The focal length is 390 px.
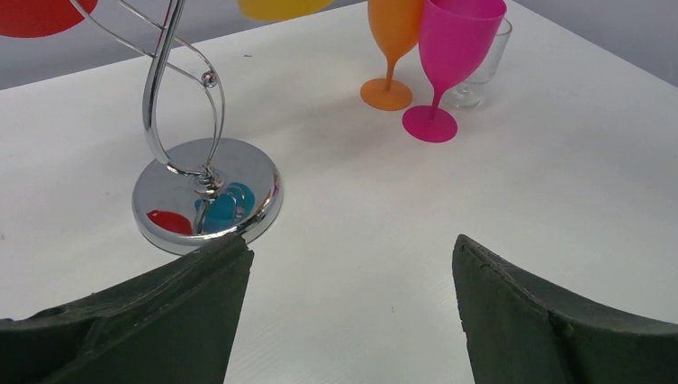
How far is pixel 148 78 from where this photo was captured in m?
0.294

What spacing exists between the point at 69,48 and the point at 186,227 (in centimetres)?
37.4

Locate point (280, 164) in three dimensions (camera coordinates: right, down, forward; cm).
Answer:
(-6.7, -3.2, 45.7)

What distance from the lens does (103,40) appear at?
0.573m

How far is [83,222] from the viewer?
0.393 m

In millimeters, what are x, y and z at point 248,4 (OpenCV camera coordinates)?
(-70, -146, 307)

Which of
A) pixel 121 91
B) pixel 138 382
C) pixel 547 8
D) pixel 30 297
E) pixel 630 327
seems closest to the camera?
pixel 630 327

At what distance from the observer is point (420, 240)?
397mm

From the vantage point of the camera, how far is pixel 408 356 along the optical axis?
32.1cm

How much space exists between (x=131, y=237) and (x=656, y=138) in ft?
2.220

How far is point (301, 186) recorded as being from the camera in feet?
1.435

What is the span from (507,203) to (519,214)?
0.061ft

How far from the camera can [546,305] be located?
3.04 inches

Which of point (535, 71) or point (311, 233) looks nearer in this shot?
point (311, 233)

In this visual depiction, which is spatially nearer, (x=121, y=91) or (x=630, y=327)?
(x=630, y=327)

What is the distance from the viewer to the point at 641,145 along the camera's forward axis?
51.4 centimetres

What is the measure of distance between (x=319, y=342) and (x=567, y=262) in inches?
10.42

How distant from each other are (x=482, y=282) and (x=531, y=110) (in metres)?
0.524

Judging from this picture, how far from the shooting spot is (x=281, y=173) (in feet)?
1.472

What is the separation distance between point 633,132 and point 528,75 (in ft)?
0.570

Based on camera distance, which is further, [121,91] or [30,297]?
[121,91]

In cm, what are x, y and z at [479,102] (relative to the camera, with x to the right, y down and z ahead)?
(20.4, -13.0, 55.7)

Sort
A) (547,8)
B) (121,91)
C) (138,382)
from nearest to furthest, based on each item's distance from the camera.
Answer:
(138,382)
(121,91)
(547,8)
